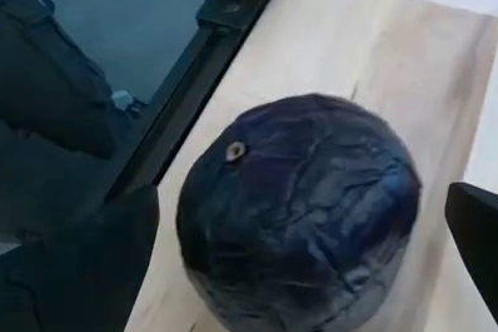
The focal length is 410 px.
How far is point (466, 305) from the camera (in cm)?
11.5
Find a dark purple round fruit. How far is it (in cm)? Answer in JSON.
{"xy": [298, 204], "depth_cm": 8.1}
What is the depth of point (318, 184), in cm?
8.4
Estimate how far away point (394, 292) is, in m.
0.12
